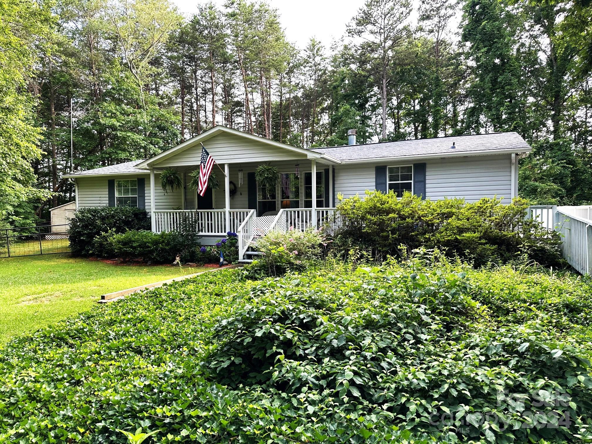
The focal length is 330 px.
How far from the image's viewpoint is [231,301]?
407 centimetres

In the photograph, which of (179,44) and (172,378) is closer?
(172,378)

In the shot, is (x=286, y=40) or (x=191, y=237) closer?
(x=191, y=237)

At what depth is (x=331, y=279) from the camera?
4.54m

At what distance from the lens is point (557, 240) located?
724cm

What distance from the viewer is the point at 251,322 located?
114 inches

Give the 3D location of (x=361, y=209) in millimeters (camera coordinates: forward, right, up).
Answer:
(8453, 1647, 323)

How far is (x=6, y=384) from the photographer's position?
9.16 feet

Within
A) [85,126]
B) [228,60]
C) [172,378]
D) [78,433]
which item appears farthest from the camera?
[228,60]

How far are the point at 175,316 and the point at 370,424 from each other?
3.33 meters

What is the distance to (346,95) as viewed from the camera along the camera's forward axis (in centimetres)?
2592

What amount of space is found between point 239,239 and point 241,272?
229 centimetres

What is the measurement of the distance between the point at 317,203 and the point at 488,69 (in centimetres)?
1706

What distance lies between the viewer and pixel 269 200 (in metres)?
12.1

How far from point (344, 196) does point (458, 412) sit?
9.38 metres

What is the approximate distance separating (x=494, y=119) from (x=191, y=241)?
1941 cm

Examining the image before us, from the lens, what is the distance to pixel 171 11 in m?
23.1

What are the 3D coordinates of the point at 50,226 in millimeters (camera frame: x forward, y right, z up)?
(12664, -9316, -161)

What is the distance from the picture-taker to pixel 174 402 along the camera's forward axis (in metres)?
2.24

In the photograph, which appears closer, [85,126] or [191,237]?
[191,237]

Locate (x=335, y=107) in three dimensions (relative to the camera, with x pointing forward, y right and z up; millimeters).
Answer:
(26734, 3139, 9205)

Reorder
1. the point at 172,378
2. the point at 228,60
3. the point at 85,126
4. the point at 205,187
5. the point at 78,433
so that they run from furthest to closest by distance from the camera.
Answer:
the point at 228,60, the point at 85,126, the point at 205,187, the point at 172,378, the point at 78,433

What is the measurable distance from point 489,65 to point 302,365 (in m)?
24.4
